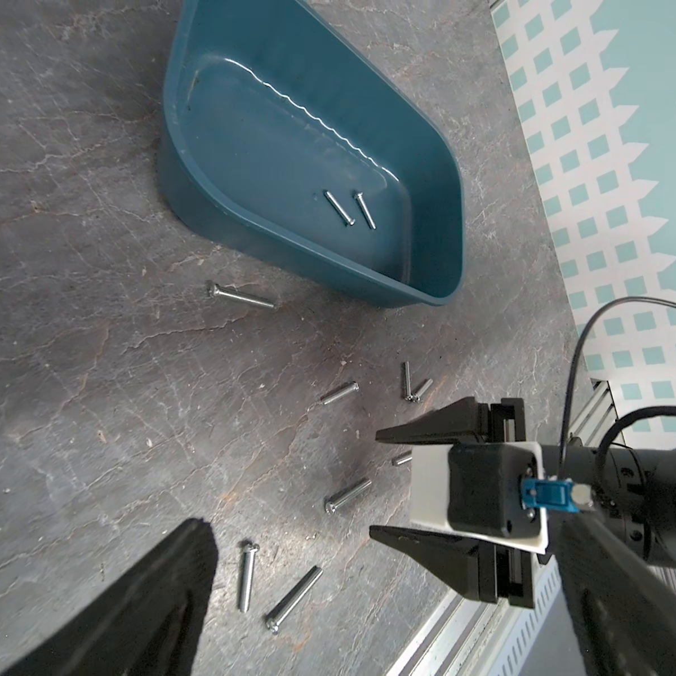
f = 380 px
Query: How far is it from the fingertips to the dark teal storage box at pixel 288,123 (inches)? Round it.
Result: Approximately 12 inches.
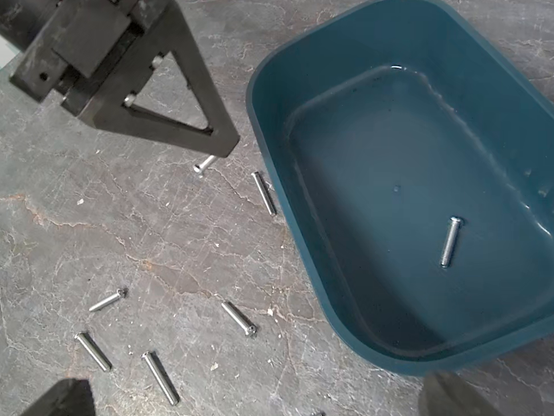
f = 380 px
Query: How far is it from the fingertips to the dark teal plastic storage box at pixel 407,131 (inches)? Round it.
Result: Approximately 11 inches.
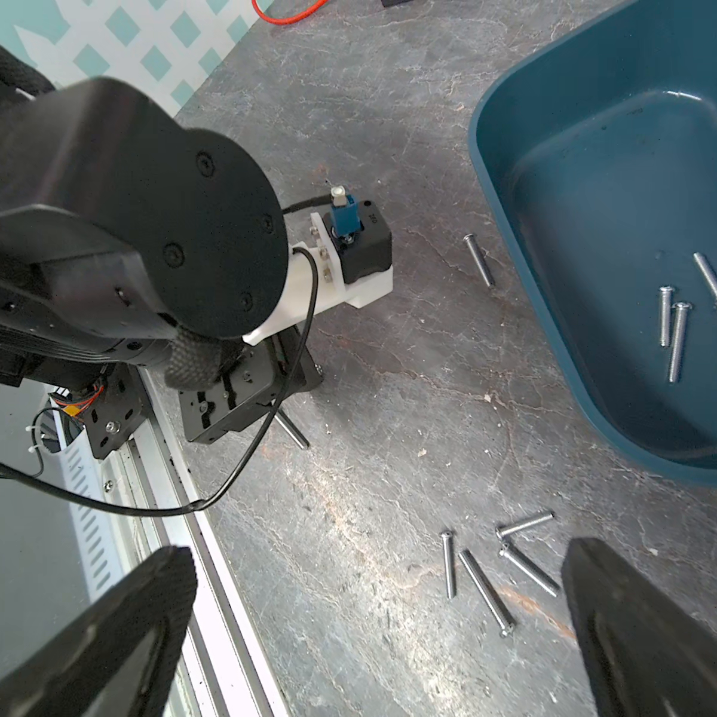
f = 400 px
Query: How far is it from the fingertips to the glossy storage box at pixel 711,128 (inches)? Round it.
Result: Approximately 13 inches.
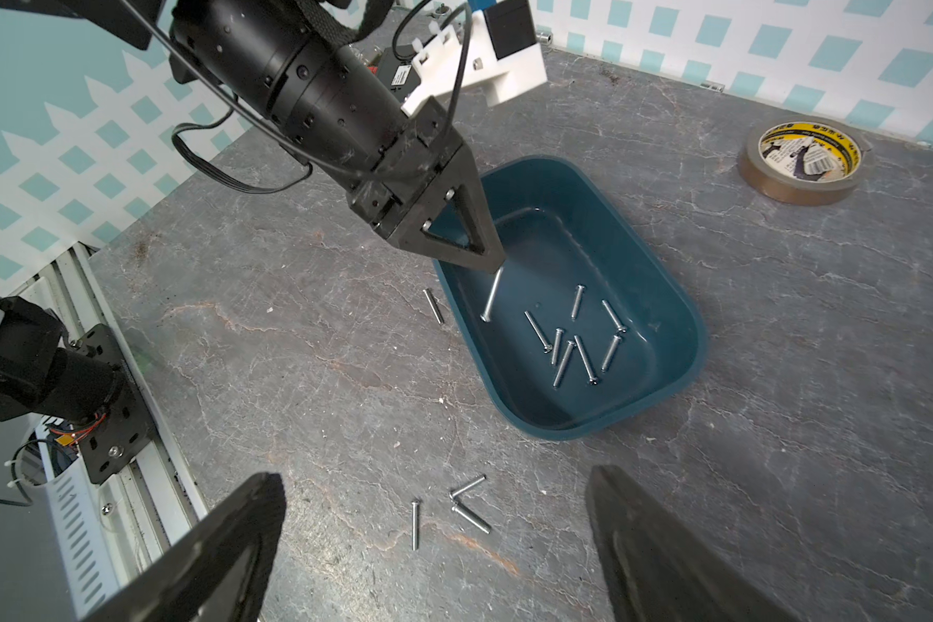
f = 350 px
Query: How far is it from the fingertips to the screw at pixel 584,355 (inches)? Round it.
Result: Approximately 10 inches.
